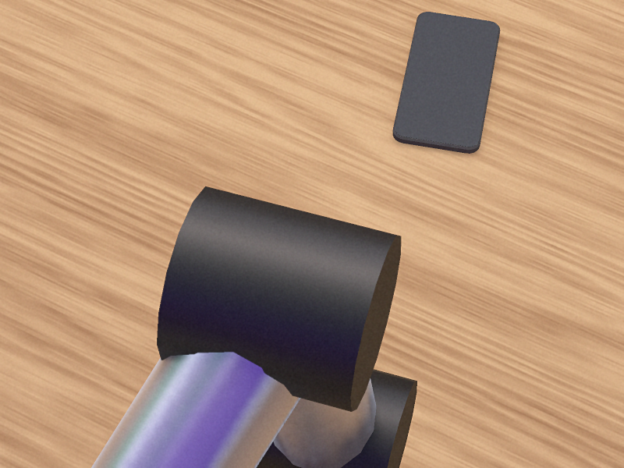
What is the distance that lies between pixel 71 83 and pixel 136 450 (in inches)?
30.48

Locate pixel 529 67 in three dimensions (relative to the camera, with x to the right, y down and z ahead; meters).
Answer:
(0.198, -0.152, 1.687)

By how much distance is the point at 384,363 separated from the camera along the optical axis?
1.481 meters

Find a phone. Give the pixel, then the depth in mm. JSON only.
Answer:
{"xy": [447, 83], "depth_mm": 1661}

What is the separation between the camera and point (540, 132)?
5.376ft

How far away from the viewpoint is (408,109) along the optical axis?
1640 mm

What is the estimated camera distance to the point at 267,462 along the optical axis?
1.225 meters

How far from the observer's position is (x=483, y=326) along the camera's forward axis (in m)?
1.506

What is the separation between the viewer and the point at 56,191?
158.2 centimetres

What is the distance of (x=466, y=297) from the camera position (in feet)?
4.999

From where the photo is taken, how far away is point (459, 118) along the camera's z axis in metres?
1.635

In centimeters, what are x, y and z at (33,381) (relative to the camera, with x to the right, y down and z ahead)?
(-22.0, 11.6, 146.2)

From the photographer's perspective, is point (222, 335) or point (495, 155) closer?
point (222, 335)

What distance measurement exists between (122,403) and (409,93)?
404 mm

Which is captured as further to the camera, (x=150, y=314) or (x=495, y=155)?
(x=495, y=155)

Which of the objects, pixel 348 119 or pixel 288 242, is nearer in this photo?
pixel 288 242

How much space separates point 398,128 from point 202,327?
2.403 feet

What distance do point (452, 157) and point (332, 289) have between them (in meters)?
0.727
